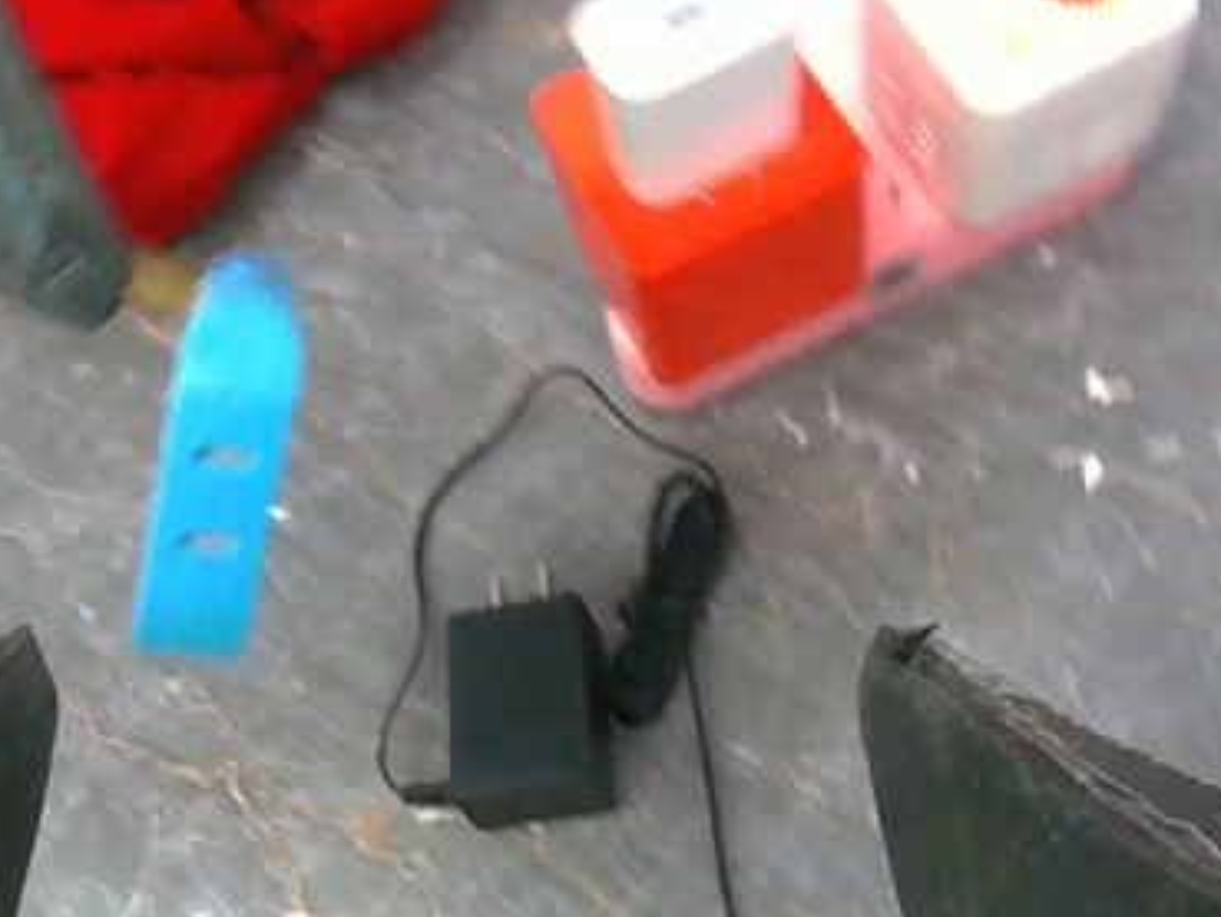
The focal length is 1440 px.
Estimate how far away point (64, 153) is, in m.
0.20
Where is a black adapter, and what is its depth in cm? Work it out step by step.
Location: (531, 726)
Edges: (505, 604), (522, 821)
Apparent span = √((522 - 505)² + (821 - 604)²) = 218 px
Actual span ≈ 5.2 cm
Distance = focal length × actual span / apparent span = 1440 × 5.2 / 218 = 34.3 cm
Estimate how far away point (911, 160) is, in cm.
36.5
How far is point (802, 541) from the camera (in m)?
0.36
